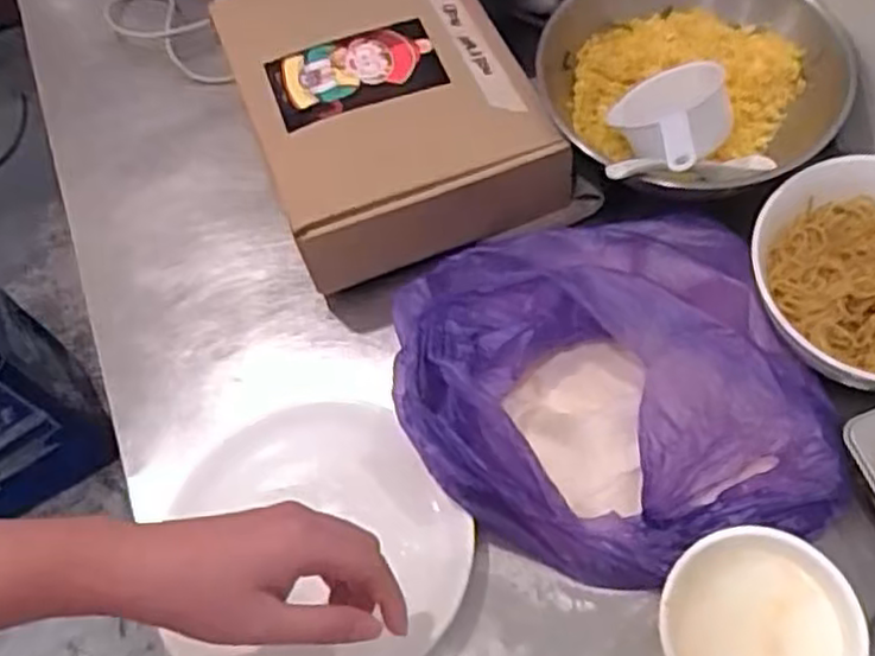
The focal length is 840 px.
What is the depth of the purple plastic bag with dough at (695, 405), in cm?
56.4
